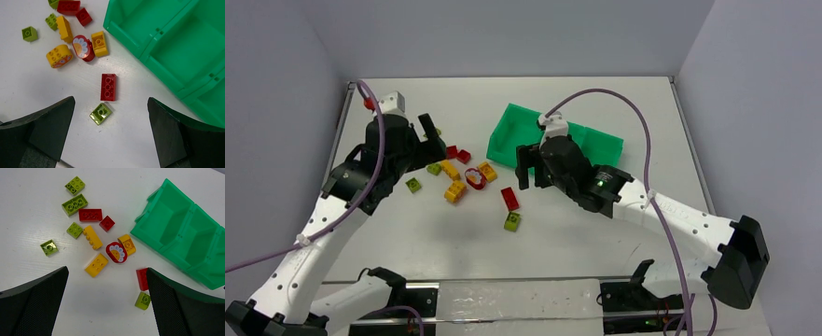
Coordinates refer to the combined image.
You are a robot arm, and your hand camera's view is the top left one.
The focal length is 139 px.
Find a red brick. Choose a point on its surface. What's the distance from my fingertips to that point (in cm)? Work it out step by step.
Where the fingertips would meet: pixel (110, 100), depth ≈ 14.9 cm
Red brick: pixel (108, 87), depth ≈ 33.0 cm
Forward = object depth - fingertip depth = 33.0 - 14.9 = 18.1 cm
Right of the fingertips ≈ -1.2 cm
Down from the fingertips ≈ -0.9 cm
Straight-line distance = sqrt(forward^2 + right^2 + down^2) = sqrt(18.1^2 + (-1.2)^2 + (-0.9)^2) = 18.2 cm
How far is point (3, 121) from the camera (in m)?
0.392
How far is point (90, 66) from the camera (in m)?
0.355
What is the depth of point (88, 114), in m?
0.344
